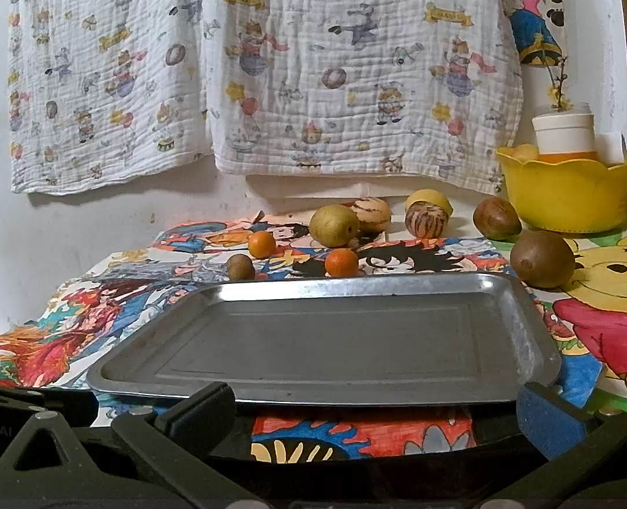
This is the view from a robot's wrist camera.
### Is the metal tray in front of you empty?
Yes, it's empty.

### how far behind the white jar at pixel 563,134, depth-wise, is the spot at 268,214?
around 269 mm

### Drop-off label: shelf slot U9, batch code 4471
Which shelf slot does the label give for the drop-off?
The label gives shelf slot U9.

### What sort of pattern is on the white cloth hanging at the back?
Small cartoon animals and shapes

### Does the spot at 244,273 or the yellow-green pear at pixel 335,225 sit farther from the camera?
the yellow-green pear at pixel 335,225

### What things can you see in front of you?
Metal tray, assorted fruit, yellow bowl, white pot, hanging cloth, colourful table covering

